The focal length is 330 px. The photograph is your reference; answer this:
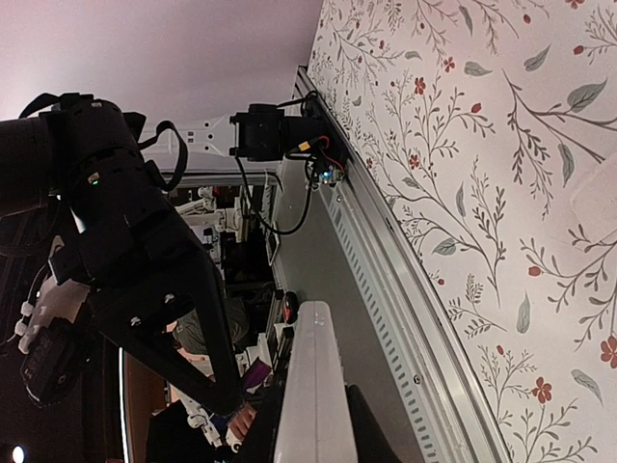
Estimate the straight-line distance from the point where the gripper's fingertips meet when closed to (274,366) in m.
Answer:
0.94

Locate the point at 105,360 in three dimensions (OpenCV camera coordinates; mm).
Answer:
(-3127, 1983, 4104)

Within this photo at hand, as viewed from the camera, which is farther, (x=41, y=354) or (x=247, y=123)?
(x=247, y=123)

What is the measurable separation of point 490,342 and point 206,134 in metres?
0.43

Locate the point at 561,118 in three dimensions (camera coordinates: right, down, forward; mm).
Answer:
(158, -71, 157)

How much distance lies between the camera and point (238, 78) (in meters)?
0.63

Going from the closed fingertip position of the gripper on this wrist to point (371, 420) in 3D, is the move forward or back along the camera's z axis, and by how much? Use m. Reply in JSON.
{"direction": "back", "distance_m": 0.022}

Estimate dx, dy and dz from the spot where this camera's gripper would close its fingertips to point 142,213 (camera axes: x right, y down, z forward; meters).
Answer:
(-0.073, -0.060, 0.035)

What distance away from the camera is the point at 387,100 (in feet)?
1.15

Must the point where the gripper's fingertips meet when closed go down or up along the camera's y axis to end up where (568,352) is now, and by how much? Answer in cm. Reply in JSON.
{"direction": "down", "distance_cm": 2.6}

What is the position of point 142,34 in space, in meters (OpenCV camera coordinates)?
(-0.319, -0.373, 0.494)

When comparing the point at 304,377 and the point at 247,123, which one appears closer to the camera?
the point at 304,377

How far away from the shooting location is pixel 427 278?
30.3 cm

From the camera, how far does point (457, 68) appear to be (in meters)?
0.24

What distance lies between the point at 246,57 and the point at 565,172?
608mm

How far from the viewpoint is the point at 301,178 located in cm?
66.0

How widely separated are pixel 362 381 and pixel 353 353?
0.151 ft

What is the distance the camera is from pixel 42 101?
0.16 meters

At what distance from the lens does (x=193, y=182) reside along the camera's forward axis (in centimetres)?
78.0

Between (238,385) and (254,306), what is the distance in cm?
306.7

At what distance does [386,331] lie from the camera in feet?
1.23

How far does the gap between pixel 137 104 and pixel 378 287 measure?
59.9 cm

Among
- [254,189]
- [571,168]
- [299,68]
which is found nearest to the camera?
[571,168]

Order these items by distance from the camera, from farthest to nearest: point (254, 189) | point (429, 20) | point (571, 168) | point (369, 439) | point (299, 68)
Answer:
point (254, 189) > point (299, 68) > point (429, 20) > point (571, 168) > point (369, 439)

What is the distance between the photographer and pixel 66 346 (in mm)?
138

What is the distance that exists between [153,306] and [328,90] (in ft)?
1.54

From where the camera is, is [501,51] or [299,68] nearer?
[501,51]
